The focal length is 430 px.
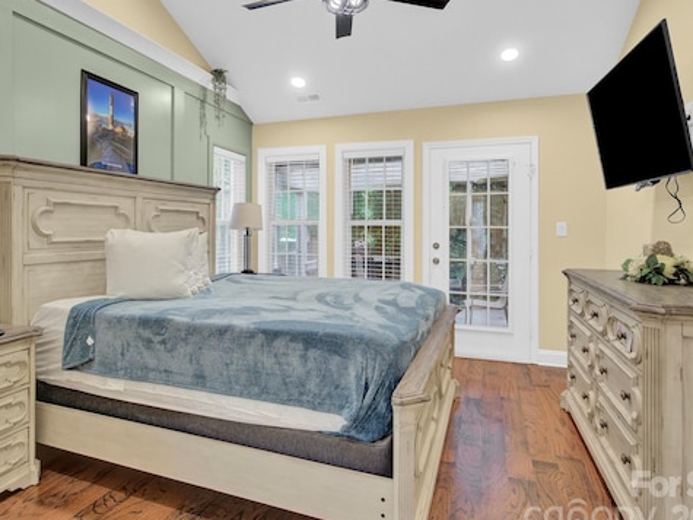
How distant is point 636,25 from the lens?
332 centimetres

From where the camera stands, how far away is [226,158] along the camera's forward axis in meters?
4.48

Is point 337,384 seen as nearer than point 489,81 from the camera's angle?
Yes

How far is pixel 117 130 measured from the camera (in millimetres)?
2965

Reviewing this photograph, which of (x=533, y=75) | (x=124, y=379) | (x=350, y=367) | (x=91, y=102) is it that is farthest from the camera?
(x=533, y=75)

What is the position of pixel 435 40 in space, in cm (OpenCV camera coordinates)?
(75, -187, 367)

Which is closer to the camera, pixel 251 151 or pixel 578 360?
pixel 578 360

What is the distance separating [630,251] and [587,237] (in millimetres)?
656

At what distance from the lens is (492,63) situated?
3.86m

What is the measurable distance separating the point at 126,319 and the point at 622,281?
8.34 feet

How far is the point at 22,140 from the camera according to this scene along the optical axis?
230cm

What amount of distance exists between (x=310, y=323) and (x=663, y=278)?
5.91 feet

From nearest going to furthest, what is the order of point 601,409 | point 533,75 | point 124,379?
point 124,379 < point 601,409 < point 533,75

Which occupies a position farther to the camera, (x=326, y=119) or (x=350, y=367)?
(x=326, y=119)

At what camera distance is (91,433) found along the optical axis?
2026 millimetres

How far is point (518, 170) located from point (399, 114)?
132cm

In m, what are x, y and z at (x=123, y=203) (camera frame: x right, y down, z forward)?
(-1.56, -0.39, 2.87)

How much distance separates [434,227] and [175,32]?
3031 mm

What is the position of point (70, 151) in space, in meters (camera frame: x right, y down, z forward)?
(-1.77, -0.70, 2.60)

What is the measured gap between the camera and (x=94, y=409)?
6.67ft

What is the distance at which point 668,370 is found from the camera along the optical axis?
5.47 ft

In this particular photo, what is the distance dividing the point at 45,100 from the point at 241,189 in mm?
2476

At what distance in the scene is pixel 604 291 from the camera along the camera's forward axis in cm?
215
